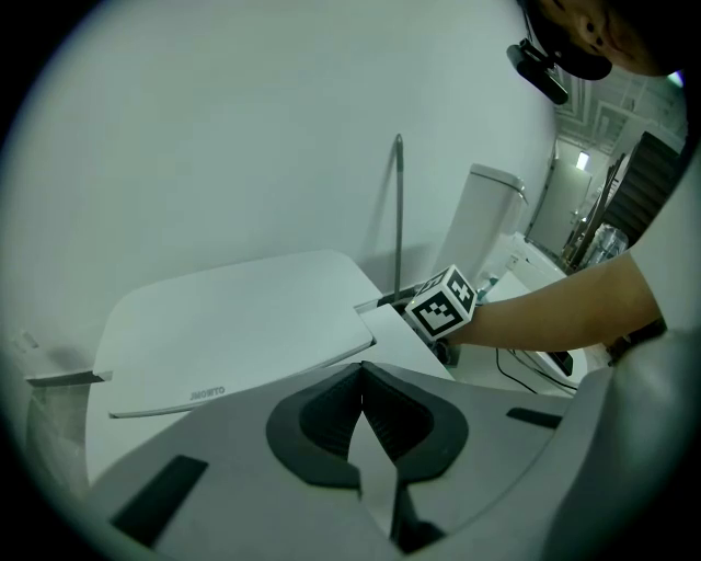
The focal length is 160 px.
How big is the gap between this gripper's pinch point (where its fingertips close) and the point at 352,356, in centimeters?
5.2

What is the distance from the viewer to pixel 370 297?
0.222 m

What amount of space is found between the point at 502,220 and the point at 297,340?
0.444 metres

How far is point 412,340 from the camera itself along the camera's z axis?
180 mm

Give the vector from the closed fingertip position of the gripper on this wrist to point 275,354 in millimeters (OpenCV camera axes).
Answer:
(-85, 16, 32)

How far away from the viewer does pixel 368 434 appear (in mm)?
105

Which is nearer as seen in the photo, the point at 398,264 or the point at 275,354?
the point at 275,354

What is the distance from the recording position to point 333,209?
472 millimetres

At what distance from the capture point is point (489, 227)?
30.9 centimetres

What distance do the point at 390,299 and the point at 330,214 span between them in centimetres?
55.7

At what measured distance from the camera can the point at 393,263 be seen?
74.7 centimetres

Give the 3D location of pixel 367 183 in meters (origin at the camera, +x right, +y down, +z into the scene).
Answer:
(0.036, -0.307, 0.470)

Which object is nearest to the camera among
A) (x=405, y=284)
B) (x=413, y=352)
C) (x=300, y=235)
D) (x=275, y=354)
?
(x=275, y=354)

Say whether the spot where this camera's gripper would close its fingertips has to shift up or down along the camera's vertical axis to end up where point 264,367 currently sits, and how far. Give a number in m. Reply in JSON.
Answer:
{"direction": "down", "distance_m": 0.025}

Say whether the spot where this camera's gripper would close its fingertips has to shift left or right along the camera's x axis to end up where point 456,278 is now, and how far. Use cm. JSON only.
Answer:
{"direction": "right", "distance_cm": 12.8}

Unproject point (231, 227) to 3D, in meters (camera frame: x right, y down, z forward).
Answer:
(-0.320, -0.142, 0.358)

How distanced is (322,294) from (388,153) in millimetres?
494

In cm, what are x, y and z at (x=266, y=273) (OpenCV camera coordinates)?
(-13.0, -1.3, 22.5)

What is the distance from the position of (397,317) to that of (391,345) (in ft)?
0.141

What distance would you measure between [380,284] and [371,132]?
609 mm

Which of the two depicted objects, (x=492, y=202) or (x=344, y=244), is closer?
(x=492, y=202)

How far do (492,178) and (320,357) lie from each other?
0.462 meters

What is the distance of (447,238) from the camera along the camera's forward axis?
0.414m

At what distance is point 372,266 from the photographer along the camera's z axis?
69.6 centimetres

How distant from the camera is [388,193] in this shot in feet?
1.709

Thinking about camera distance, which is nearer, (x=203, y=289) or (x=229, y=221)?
(x=203, y=289)

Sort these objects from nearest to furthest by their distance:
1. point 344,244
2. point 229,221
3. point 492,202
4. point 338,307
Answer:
1. point 338,307
2. point 492,202
3. point 229,221
4. point 344,244
